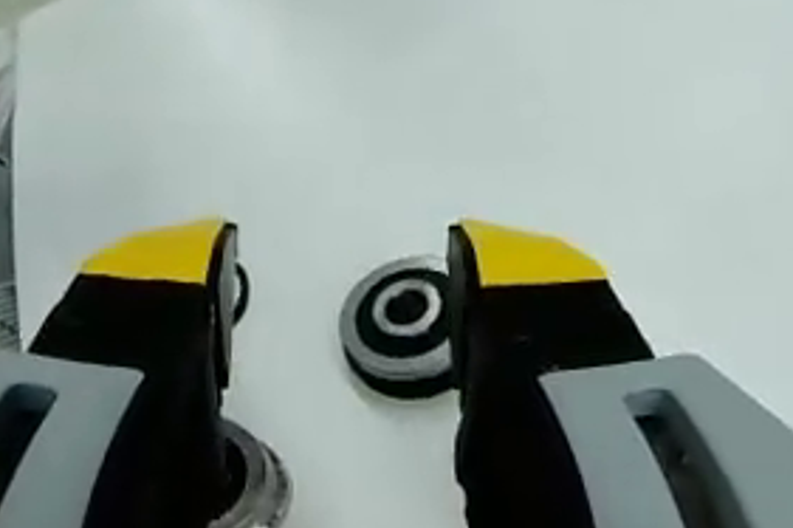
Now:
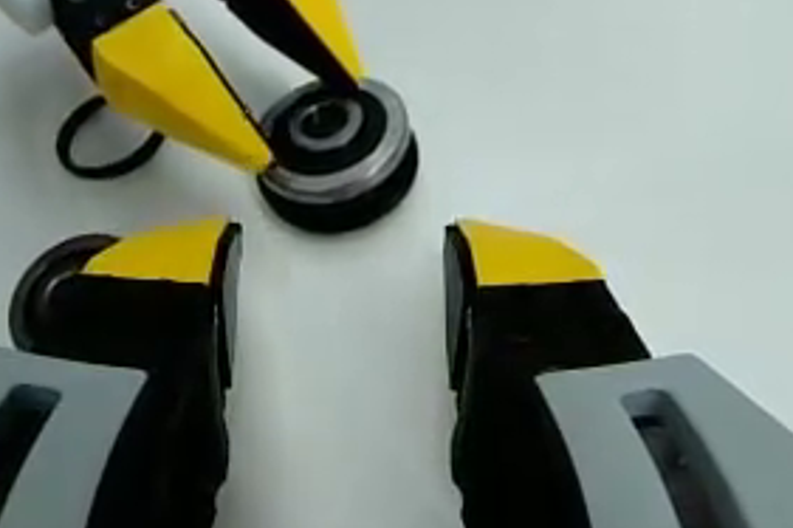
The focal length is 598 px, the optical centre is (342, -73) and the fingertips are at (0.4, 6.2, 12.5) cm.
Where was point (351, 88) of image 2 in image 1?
[420, 273]
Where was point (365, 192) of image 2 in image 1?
[439, 368]
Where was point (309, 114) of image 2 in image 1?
[390, 298]
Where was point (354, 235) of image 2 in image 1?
[426, 402]
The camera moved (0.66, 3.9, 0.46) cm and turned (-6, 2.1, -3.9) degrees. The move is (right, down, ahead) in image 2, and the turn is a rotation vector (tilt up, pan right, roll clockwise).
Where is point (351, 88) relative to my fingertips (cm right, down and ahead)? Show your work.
Same point in image 1: (420, 273)
Lens distortion: too large to triangulate
Depth: about 15.3 cm
Right of the camera = (x - centre x) * depth / focal length = (351 - 342) * 15.3 / 598 = 0.2 cm
Down from the camera = (y - centre y) * depth / focal length = (88 - (-73)) * 15.3 / 598 = 4.1 cm
Offset = (right, down, depth) - fingertips = (0.2, 4.1, 15.3) - (0.4, 6.2, 12.5) = (-0.2, -2.1, 2.8) cm
Between the fingers? no
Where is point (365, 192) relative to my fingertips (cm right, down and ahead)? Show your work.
Same point in image 1: (439, 368)
Lens distortion: too large to triangulate
Depth: about 13.2 cm
Right of the camera: about 0.5 cm
Down from the camera: about 6.3 cm
Offset = (right, down, depth) - fingertips = (0.5, 6.3, 13.2) - (0.4, 6.2, 12.5) = (0.1, 0.1, 0.7) cm
Between the fingers? maybe
